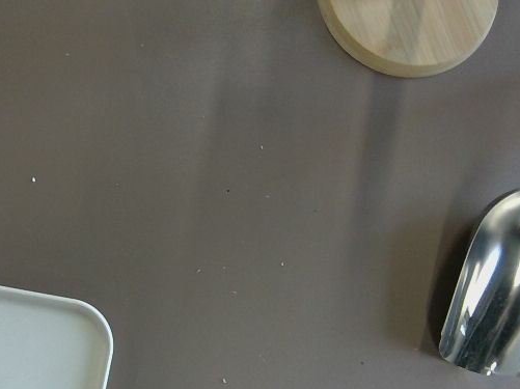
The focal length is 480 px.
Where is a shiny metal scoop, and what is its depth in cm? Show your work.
Pixel: (485, 329)
Opposite edges: (483, 218), (483, 372)
Size in the image = 372 - 218 = 154 px
Actual size ≈ 11.7 cm
Depth = focal length × actual size / size in the image = 480 × 11.7 / 154 = 36.5 cm
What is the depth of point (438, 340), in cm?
37.3
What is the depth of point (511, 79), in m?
0.393
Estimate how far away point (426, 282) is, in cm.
37.6
